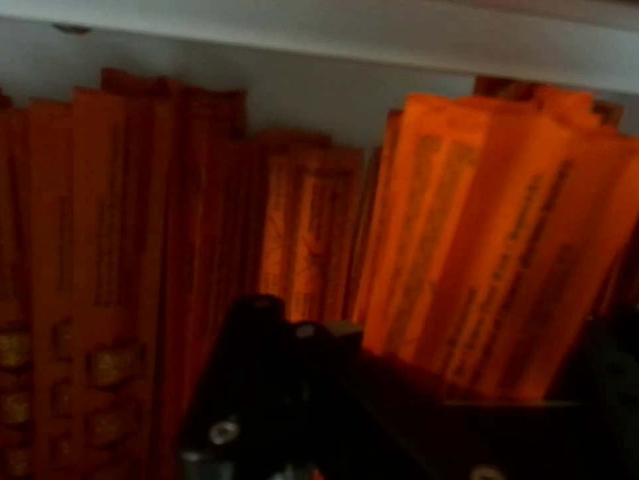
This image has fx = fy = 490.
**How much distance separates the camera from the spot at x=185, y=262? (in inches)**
Close to 7.0 inches.

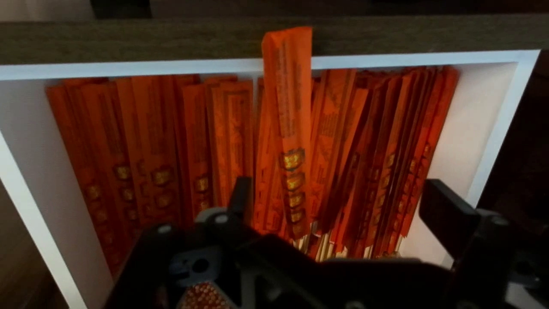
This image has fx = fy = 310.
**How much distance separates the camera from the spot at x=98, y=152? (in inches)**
Close to 10.6 inches.

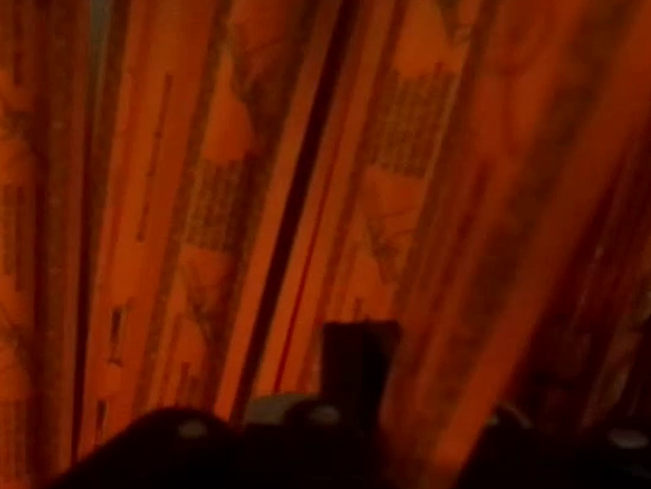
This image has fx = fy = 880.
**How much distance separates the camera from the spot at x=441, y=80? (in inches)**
Close to 6.9 inches.

